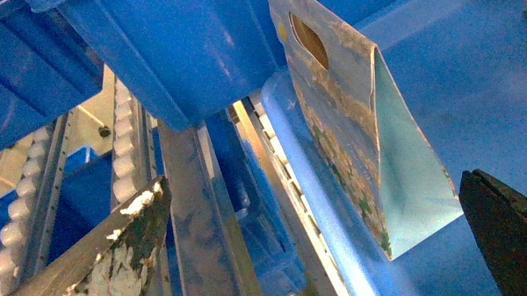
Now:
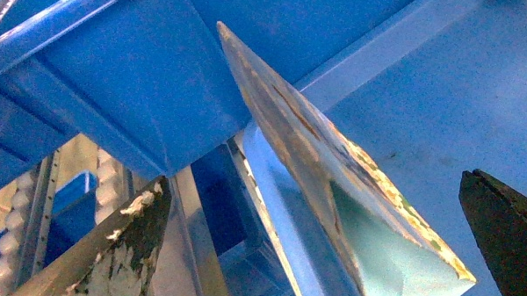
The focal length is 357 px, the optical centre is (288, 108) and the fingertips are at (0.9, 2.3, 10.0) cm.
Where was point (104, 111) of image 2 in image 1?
[143, 54]
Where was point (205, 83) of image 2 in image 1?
[231, 41]
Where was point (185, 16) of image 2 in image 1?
out of view
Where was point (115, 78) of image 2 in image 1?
[158, 22]
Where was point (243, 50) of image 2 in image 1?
out of view
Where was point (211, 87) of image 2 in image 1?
[234, 45]
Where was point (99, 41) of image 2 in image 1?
out of view
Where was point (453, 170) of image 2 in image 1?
[451, 124]
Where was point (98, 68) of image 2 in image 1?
[145, 10]
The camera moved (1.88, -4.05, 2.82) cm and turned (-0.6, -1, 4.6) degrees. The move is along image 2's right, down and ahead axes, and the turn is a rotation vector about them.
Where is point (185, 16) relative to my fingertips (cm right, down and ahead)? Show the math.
Same point in image 1: out of view, so can't triangulate
Estimated depth ≈ 24.0 cm
Right of the camera = (x - centre x) · depth / focal length = (185 - 288) · 24.0 / 357 = -6.9 cm
Down from the camera = (y - centre y) · depth / focal length = (16 - 108) · 24.0 / 357 = -6.2 cm
Offset = (right, down, depth) - fingertips = (-6.9, -6.2, 24.0) - (0.9, 2.3, 10.0) = (-7.8, -8.5, 14.0) cm
Between the fingers? no
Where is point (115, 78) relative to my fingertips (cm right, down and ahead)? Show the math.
Same point in image 1: (158, 22)
Lens distortion: small
With the camera's turn undone = (158, 22) rotated by (0.6, 1, -4.6) degrees = (158, 29)
Parallax in y = 29 - 78 = -49 px
Pixels from centre = 29 - 108 = -79 px
Depth = (focal length · move down - pixels from centre · move ahead) / parallax = (357 · (-4.05) - (-79) · 2.82) / (-49) = (-1445.85 - (-222.78)) / (-49) = -1223.07 / (-49) = 25.0 cm
Right of the camera = (x - centre x) · depth / focal length = (115 - 288) · 25.0 / 357 = -12.1 cm
Down from the camera = (y - centre y) · depth / focal length = (78 - 108) · 25.0 / 357 = -2.1 cm
Offset = (right, down, depth) - fingertips = (-12.1, -2.1, 25.0) - (0.9, 2.3, 10.0) = (-13.0, -4.4, 15.0) cm
Between the fingers? no
